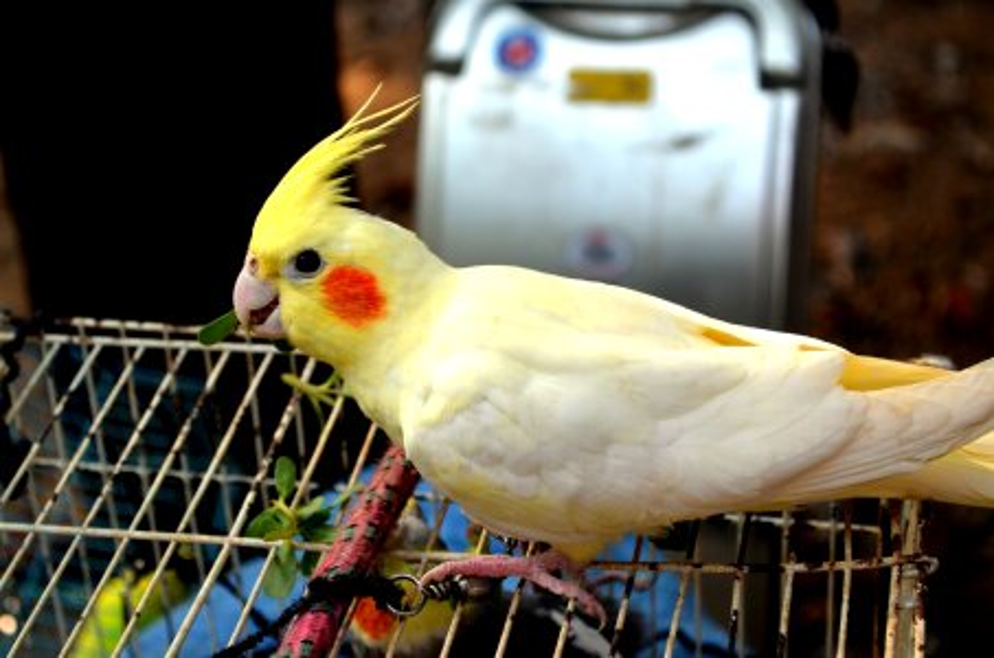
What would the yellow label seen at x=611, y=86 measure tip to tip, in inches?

2.0 in

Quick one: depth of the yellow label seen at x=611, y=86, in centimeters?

130.4 cm

